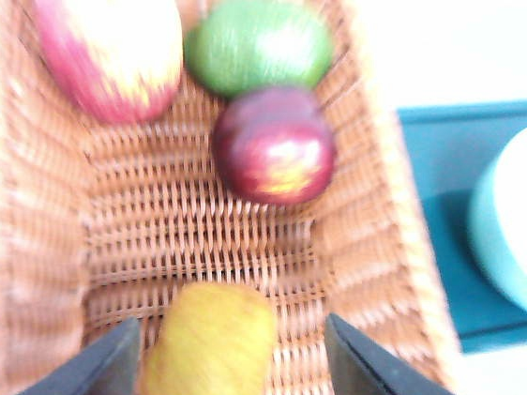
In the picture, is moving to the wicker basket located at (100, 218) from the centre a move towards or away from the right edge? -> Away from.
If a hand at the photo's centre retreats from the wicker basket located at (100, 218), does it go right or left? -> Right.
